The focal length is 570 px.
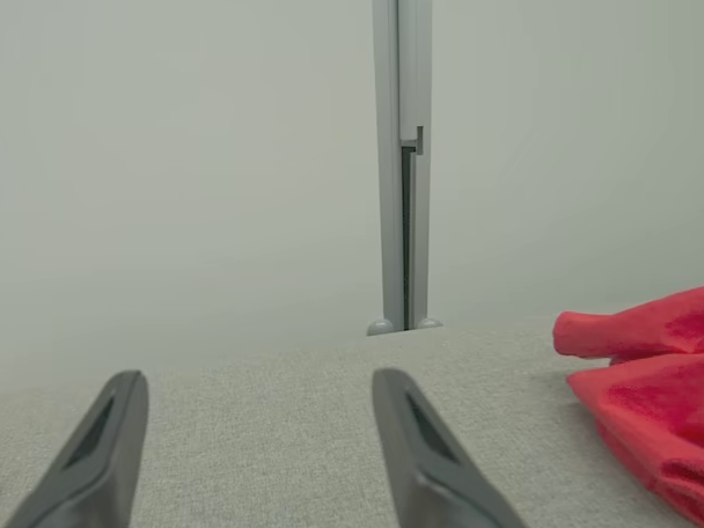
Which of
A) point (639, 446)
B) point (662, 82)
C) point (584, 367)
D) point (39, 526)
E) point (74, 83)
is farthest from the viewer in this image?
point (662, 82)

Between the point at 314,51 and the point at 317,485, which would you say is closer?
the point at 317,485

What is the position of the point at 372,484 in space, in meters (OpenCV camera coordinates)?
(0.011, 0.117, 0.293)

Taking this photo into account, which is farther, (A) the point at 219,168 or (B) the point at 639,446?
(A) the point at 219,168

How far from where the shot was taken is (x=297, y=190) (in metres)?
0.77

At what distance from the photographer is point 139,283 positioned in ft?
2.50

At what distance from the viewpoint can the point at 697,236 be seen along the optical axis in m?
0.88

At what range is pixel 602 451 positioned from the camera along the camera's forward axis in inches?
12.32

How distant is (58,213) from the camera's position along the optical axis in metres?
0.71

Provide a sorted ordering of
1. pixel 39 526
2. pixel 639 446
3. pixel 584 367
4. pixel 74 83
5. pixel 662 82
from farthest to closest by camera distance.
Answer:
pixel 662 82
pixel 74 83
pixel 584 367
pixel 639 446
pixel 39 526

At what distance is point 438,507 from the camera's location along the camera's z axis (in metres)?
0.07

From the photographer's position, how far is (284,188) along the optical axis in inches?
30.02

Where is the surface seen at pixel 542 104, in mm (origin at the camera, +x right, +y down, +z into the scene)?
(236, -197, 782)

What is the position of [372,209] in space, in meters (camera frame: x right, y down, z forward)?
(0.025, -0.072, 0.793)

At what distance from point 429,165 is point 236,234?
0.879 ft

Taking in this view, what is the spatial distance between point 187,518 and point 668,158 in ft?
2.62

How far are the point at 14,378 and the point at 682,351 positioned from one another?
81.4cm

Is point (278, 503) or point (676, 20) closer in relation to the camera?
point (278, 503)

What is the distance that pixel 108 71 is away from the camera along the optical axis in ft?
2.24

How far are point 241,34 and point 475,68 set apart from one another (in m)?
0.29

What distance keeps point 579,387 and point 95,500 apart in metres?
0.31

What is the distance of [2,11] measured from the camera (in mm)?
643

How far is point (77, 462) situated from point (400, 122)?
2.398 feet
